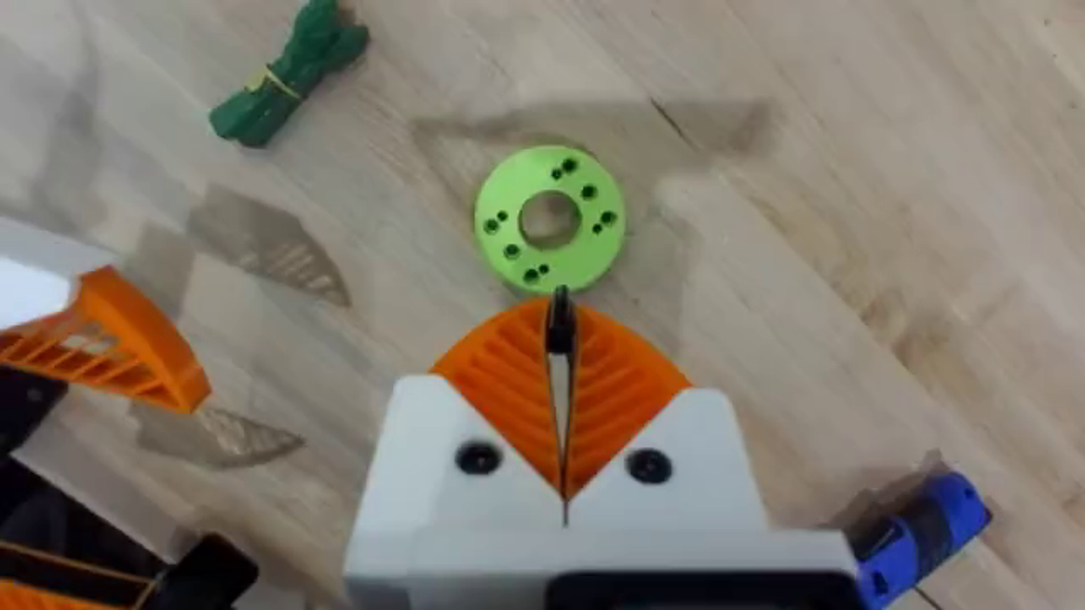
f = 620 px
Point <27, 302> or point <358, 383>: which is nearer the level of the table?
point <358, 383>
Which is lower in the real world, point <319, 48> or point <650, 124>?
point <650, 124>
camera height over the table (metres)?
approx. 0.382 m
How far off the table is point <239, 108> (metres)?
approx. 0.025 m
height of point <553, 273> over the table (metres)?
approx. 0.020 m
